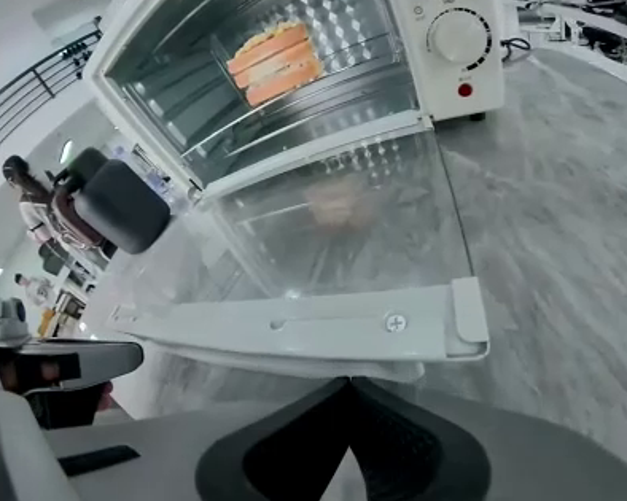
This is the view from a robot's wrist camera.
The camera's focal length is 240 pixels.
1. Which is more close to camera, point (446, 174) or point (427, 143)? Reply in plain English.
I'd say point (446, 174).
2. How far into the scene is point (258, 347), counting from the camera in inches? Reply in plain English.
About 4.8 inches from the camera.
3. Give an estimate of the distance between point (459, 382) and point (427, 143). I need it in inches. Reply in plain English.
I get 8.6 inches.
